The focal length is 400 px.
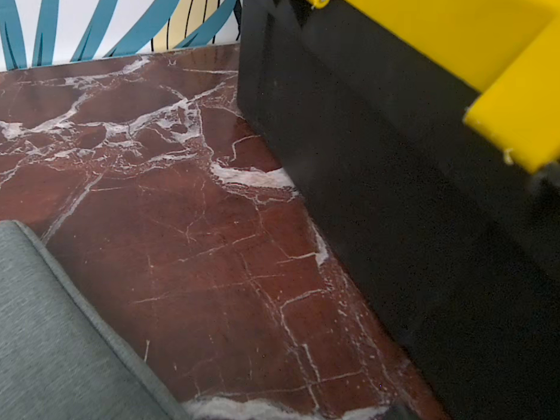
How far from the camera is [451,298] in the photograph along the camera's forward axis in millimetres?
177

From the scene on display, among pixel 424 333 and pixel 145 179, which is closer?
pixel 424 333

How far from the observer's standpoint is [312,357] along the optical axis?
8.34 inches

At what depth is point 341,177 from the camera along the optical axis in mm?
222

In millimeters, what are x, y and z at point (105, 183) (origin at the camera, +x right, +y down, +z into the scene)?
(-123, -17, 264)

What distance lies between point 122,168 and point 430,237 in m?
0.201

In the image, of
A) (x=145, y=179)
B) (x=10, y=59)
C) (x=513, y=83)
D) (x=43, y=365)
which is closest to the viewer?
(x=513, y=83)

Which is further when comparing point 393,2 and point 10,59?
point 10,59

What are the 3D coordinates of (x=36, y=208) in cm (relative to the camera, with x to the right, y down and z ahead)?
(-16.0, 0.0, 23.7)

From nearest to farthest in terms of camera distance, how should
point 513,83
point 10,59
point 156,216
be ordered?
point 513,83 → point 156,216 → point 10,59

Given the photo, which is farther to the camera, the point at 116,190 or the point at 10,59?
the point at 10,59

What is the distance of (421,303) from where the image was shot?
195mm

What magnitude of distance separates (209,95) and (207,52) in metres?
0.078

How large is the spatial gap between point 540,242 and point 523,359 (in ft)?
0.175

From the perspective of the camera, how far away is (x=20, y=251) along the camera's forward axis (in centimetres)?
17.7

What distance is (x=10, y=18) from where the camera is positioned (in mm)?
344

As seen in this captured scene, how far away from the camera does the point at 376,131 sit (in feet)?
0.601

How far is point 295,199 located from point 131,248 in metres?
0.114

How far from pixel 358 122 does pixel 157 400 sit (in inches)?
5.46

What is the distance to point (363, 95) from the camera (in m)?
0.168

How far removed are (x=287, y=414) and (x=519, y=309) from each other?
0.326ft

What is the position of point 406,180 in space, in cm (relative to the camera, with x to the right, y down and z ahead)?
(4.7, -1.1, 17.5)

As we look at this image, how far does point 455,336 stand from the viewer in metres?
0.182
